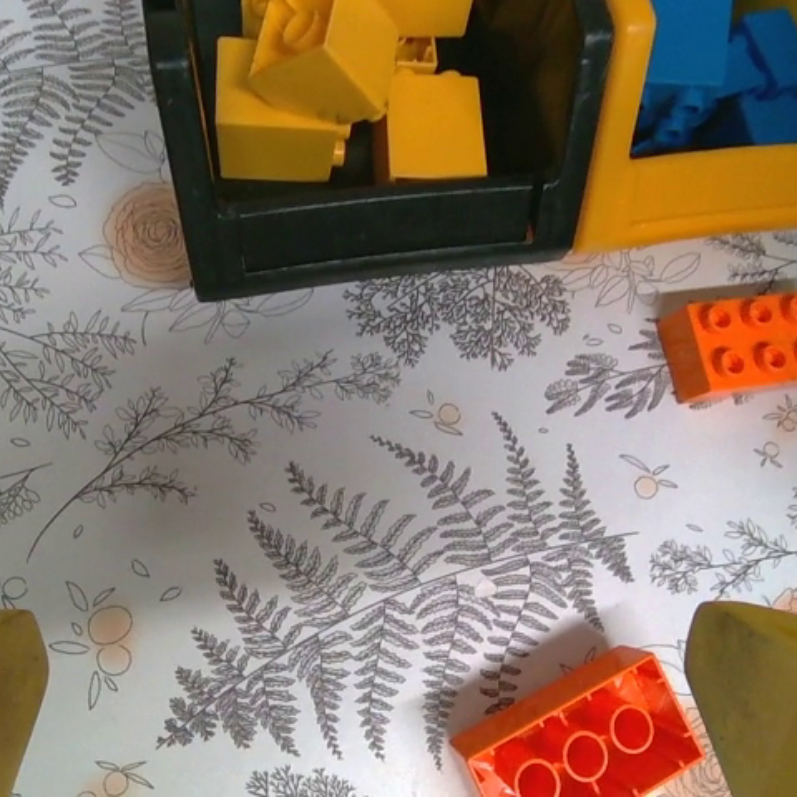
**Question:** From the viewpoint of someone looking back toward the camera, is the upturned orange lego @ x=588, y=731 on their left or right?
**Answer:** left

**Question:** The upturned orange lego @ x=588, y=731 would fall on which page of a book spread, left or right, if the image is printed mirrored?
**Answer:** left

